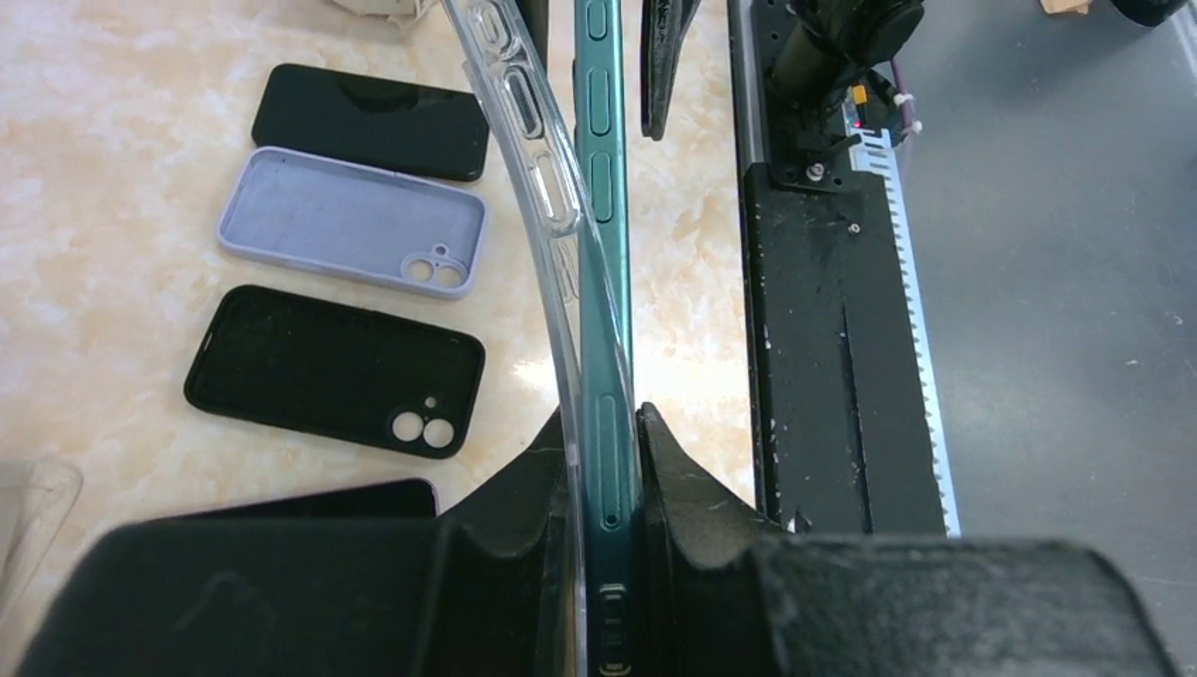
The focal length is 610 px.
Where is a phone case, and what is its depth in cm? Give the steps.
Position in the image: (309, 366)
Edge pixels: (202, 343), (474, 399)
Size in the image = √((474 - 202)² + (399 - 343)²) = 278 px
Real size ≈ 15.2 cm
Distance from the camera = focal length · real size / size in the image = 610 · 15.2 / 278 = 33.4 cm
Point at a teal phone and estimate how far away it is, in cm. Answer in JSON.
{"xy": [613, 514], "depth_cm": 8.7}
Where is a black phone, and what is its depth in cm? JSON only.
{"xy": [393, 126], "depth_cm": 40.8}
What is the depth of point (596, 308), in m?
0.092
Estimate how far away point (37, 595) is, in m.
0.286
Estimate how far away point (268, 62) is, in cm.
41.4
